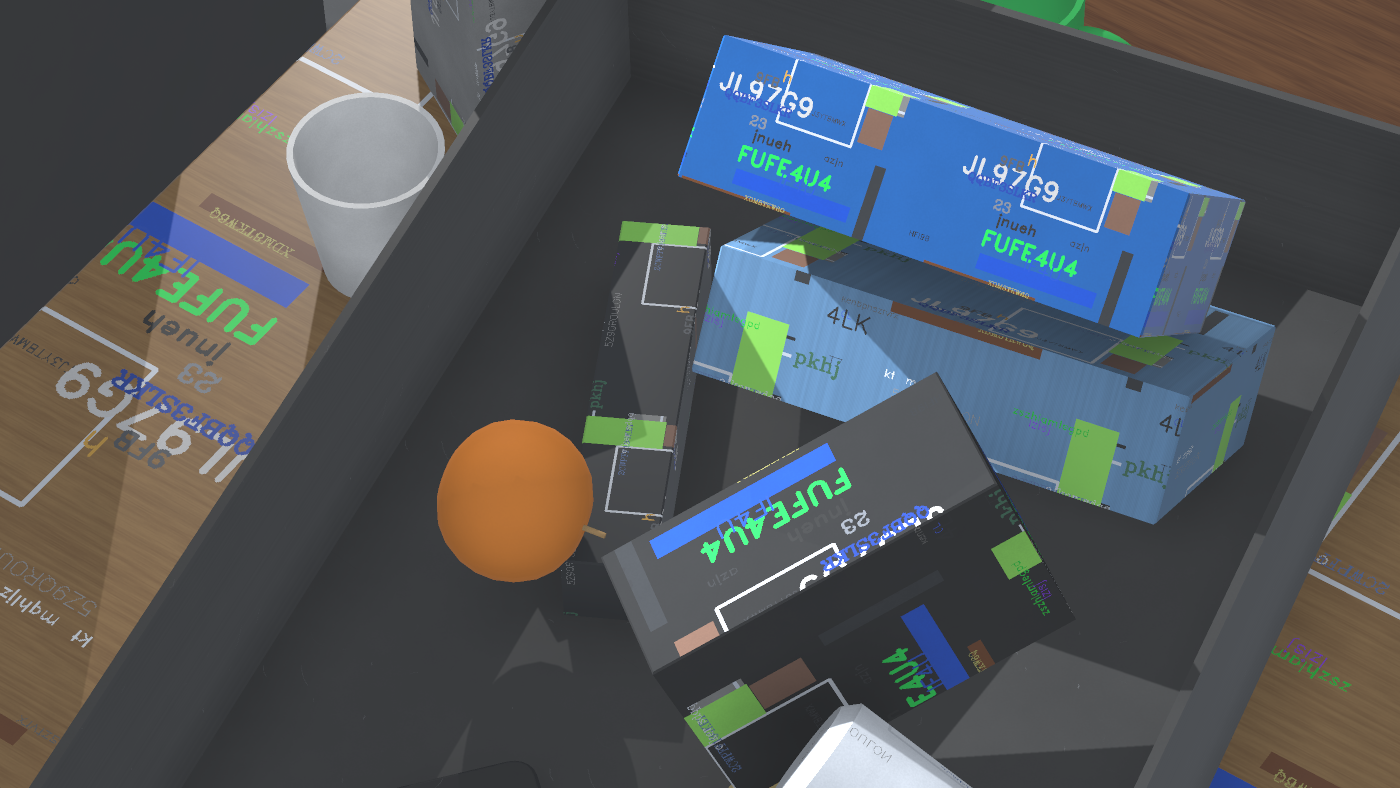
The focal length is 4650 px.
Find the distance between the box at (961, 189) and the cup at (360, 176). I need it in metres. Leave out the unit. 0.38
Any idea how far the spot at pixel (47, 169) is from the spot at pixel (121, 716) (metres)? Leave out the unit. 0.66
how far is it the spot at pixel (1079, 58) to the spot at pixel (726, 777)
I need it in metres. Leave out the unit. 0.39
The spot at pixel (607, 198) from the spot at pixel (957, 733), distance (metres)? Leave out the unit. 0.34
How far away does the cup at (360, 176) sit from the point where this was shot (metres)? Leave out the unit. 2.15
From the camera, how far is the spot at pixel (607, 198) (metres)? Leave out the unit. 2.17
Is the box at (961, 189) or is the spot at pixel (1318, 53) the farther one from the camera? spot at pixel (1318, 53)
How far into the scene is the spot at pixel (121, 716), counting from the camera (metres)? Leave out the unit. 1.87
